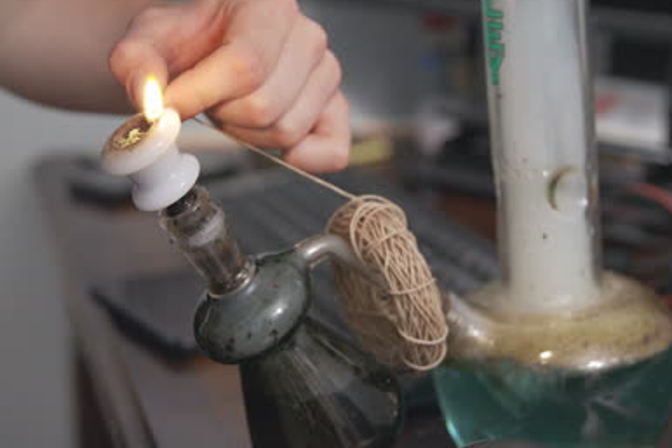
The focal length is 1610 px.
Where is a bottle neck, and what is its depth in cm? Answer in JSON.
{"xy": [208, 241], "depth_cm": 91.0}
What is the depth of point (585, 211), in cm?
101.2
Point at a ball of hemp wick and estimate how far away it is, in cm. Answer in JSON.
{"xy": [397, 291], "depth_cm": 95.8}
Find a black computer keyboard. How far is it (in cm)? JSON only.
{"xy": [315, 204], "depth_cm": 153.3}
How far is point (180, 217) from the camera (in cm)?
90.0
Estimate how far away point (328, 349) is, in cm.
97.3
